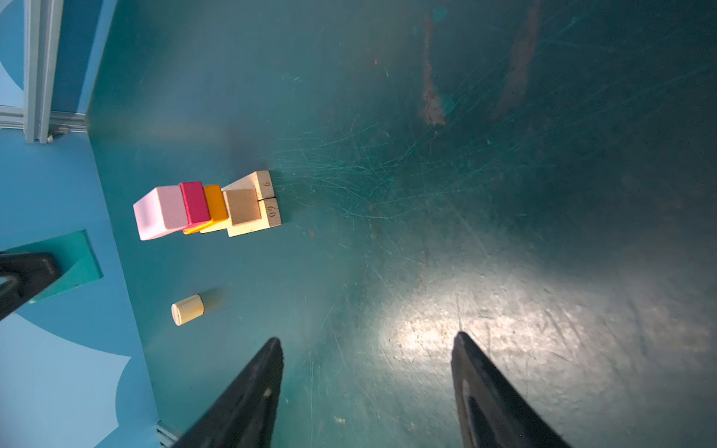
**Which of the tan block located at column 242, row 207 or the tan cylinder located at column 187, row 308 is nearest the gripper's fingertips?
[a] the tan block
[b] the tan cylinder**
a

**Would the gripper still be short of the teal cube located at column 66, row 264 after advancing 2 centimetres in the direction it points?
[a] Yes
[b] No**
a

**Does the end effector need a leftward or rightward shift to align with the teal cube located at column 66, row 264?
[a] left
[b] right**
a

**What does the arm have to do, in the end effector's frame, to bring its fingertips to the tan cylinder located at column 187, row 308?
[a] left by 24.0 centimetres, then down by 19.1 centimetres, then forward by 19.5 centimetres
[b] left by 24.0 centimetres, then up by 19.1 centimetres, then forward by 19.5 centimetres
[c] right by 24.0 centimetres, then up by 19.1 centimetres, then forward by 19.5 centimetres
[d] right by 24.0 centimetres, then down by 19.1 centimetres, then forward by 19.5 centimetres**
a

